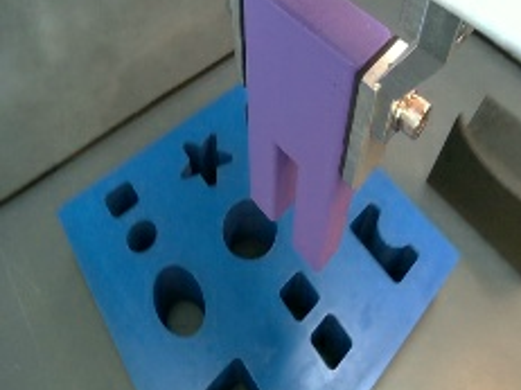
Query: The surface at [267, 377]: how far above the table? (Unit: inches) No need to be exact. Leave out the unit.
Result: 2
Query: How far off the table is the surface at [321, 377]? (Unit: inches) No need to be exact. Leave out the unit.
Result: 2
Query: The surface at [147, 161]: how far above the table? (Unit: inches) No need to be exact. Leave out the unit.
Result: 2
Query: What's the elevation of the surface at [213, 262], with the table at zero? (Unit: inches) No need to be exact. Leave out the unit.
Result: 2
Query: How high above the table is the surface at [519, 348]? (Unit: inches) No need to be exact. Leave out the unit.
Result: 0
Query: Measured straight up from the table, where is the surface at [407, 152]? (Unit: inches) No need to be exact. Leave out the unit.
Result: 0
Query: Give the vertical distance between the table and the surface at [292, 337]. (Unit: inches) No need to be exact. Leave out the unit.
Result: 2
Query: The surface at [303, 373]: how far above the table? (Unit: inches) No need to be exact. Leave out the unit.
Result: 2
